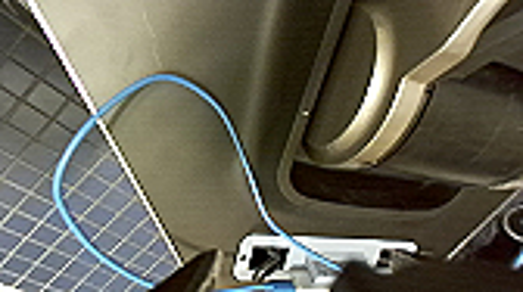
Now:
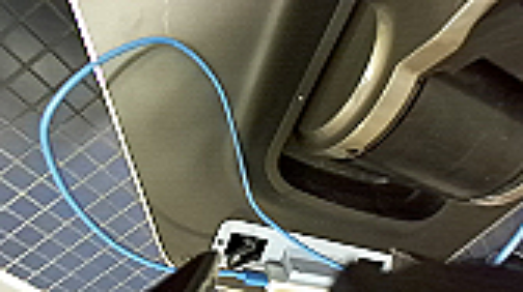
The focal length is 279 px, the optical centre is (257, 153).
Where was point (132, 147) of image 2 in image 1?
[143, 183]
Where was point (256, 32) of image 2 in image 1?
[250, 50]
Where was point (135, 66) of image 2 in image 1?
[133, 105]
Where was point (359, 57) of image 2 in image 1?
[361, 72]
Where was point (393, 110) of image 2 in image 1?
[405, 120]
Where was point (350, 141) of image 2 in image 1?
[365, 153]
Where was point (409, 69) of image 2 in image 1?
[416, 81]
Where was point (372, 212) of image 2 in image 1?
[389, 208]
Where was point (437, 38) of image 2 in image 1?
[443, 50]
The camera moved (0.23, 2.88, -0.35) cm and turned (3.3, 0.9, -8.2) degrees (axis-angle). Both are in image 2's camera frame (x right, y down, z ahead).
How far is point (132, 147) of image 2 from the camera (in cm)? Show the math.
Match in image 1: (143, 183)
Lens distortion: small
With the camera's turn undone = (143, 183) rotated by (-3.3, -0.9, 8.2) degrees = (133, 182)
Shift in y = 182 − 147 = 35 px
Pixels from centre = 182 − 153 = 29 px
Depth = (focal length × move down − pixels from centre × move ahead) ÷ shift = (279 × 2.88 − 29 × (-0.35)) ÷ 35 = (803.52 − (-10.15)) ÷ 35 = 813.67 ÷ 35 = 23.2 cm
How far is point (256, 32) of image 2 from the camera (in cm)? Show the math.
Match in image 1: (250, 50)
Lens distortion: small
With the camera's turn undone = (250, 50) rotated by (-3.3, -0.9, 8.2) degrees = (259, 68)
Shift in y = 68 − 32 = 36 px
Pixels from centre = 68 − 153 = -85 px
Depth = (focal length × move down − pixels from centre × move ahead) ÷ shift = (279 × 2.88 − (-85) × (-0.35)) ÷ 36 = (803.52 − 29.75) ÷ 36 = 773.77 ÷ 36 = 21.5 cm
